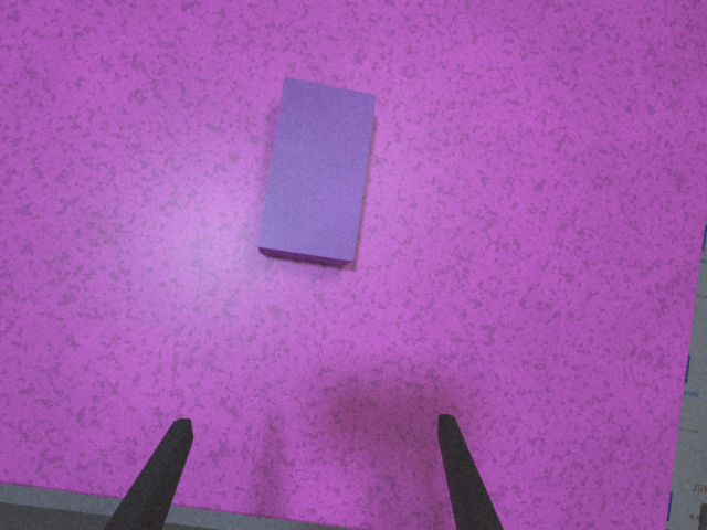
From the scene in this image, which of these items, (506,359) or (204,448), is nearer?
(204,448)

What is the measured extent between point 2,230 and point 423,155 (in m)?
0.228

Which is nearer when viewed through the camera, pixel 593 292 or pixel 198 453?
pixel 198 453

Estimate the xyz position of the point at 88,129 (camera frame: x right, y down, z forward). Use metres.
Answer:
(-0.140, -0.071, 0.281)

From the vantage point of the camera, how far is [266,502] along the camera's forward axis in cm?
28.4

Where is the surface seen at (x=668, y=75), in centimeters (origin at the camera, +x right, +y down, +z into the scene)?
(20.0, -12.0, 33.7)

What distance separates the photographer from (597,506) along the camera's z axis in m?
0.313

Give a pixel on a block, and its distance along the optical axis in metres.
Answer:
(317,172), 0.265 metres

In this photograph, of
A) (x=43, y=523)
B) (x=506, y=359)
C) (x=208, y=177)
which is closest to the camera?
(x=208, y=177)

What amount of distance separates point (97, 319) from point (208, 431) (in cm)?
8.2

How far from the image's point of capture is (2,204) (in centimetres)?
27.3

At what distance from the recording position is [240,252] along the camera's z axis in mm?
290

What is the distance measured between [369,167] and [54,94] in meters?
0.171

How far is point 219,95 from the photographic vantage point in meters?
0.293

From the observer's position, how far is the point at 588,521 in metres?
0.312

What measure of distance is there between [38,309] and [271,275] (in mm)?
119

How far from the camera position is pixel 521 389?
310 millimetres

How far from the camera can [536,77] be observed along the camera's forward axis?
0.323m
